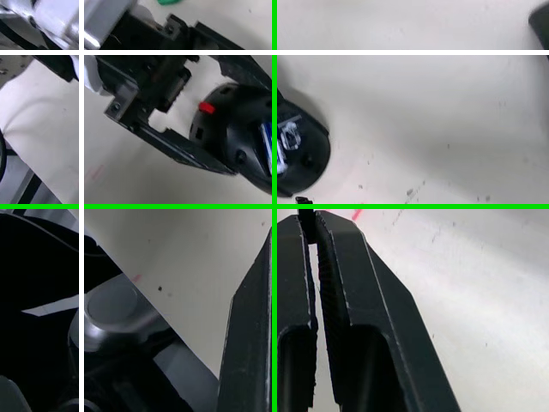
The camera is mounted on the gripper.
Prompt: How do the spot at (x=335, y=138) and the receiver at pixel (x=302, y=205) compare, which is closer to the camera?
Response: It's the receiver at pixel (x=302, y=205).

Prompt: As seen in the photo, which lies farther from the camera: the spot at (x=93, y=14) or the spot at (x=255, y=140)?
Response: The spot at (x=255, y=140) sits farther back.

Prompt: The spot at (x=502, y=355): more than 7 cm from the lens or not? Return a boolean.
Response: true

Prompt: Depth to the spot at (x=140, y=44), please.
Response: I'd estimate 20.4 cm.

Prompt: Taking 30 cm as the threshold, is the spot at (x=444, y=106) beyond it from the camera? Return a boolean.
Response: false

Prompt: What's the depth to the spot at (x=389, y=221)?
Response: The spot at (x=389, y=221) sits about 19.3 cm away.

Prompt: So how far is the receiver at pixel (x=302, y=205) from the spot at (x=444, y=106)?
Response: I get 14.5 cm.

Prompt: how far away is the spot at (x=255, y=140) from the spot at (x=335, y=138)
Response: Around 5.3 cm.

